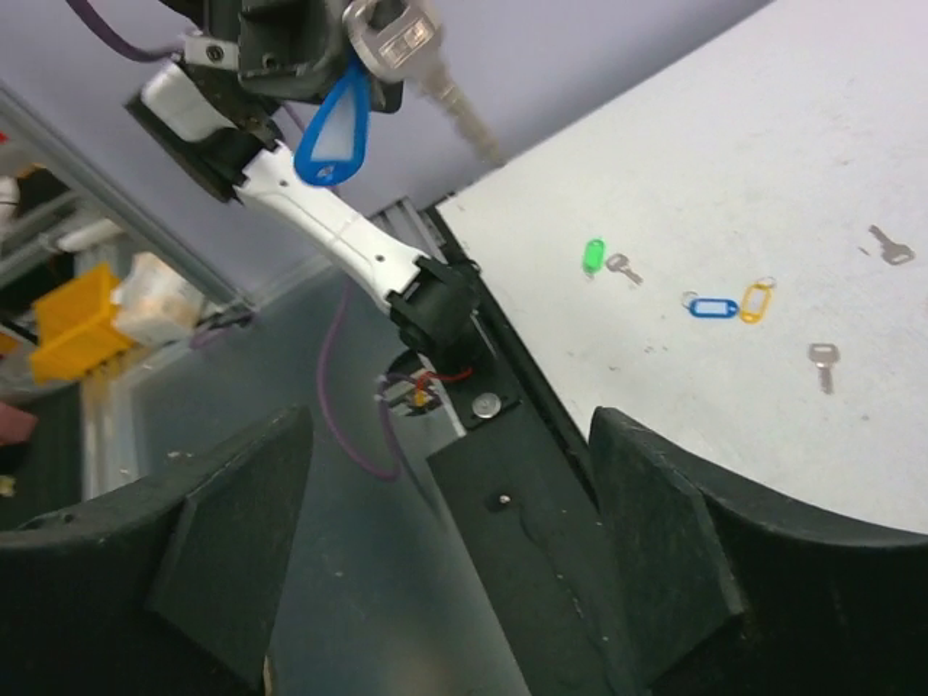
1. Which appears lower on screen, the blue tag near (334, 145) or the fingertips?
The fingertips
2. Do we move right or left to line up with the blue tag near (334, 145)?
Left
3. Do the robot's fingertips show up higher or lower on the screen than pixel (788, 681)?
Higher
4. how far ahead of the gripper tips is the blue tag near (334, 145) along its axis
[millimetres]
64 millimetres
